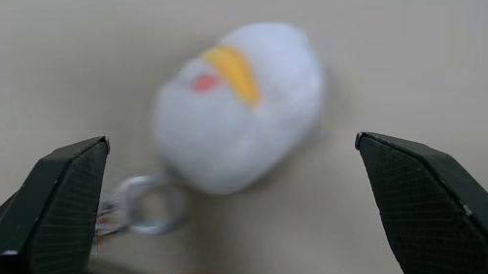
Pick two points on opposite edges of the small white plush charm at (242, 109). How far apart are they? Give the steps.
True span ≈ 4.8 cm
Endpoints: (200, 55), (282, 159)
Span in pixels = sqrt((282 - 200)^2 + (159 - 55)^2) = 132 px
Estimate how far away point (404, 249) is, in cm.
8.1
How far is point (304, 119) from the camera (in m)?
0.132
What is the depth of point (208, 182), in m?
0.132
